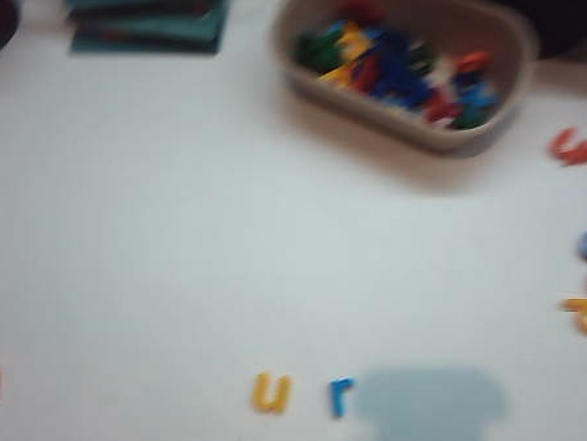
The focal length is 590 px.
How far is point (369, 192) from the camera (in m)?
0.446
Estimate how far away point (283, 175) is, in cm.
45.5
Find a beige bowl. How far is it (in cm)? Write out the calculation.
Location: (461, 24)
Endpoints: (281, 8), (520, 97)
Span in the image = √((520 − 281)² + (97 − 8)²) = 255 px
Actual span ≈ 18.9 cm
Distance = focal length × actual span / span in the image = 590 × 18.9 / 255 = 43.7 cm
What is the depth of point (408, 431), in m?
0.382
